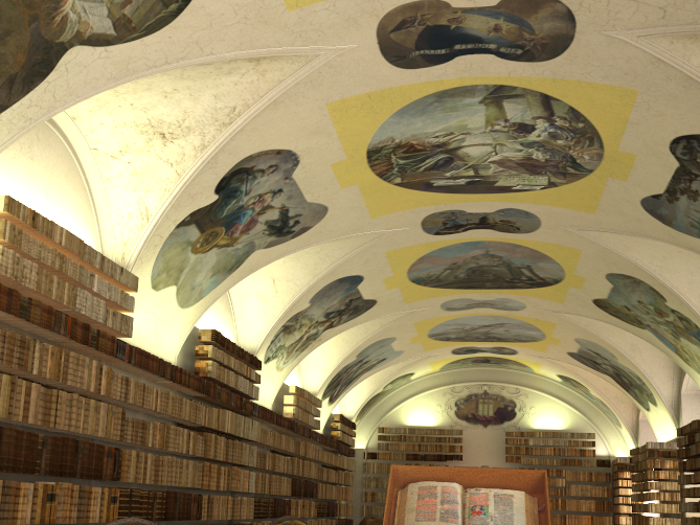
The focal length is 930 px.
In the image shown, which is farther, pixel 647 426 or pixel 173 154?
pixel 647 426

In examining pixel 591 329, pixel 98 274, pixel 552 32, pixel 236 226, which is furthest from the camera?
pixel 591 329

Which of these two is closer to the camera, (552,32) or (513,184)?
(552,32)

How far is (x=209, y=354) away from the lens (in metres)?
17.4

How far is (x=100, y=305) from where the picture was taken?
12.3 metres

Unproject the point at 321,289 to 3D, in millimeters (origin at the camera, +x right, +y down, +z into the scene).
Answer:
(-659, 620, 21434)

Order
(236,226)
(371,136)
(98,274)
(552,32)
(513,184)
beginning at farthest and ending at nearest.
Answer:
(513,184) > (236,226) > (371,136) > (98,274) > (552,32)

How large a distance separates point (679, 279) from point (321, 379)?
12.5 meters

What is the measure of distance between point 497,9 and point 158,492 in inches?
343

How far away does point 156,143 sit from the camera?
43.0ft

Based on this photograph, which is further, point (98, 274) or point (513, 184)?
point (513, 184)

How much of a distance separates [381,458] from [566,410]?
25.0 feet

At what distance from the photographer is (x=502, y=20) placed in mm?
11562

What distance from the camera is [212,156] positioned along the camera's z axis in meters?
13.3

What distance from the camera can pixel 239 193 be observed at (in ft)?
48.7

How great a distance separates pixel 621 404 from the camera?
34817mm

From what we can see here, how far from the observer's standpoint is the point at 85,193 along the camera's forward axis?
1342cm

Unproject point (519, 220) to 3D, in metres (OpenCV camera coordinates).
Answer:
(3.42, -0.85, 19.08)

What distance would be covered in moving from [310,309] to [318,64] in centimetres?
1071

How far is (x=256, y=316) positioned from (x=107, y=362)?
7.54 metres

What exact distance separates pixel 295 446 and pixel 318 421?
3432 millimetres

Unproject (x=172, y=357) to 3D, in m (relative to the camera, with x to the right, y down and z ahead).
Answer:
(-3.25, 1.73, 16.76)

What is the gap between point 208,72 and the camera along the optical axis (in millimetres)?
11920
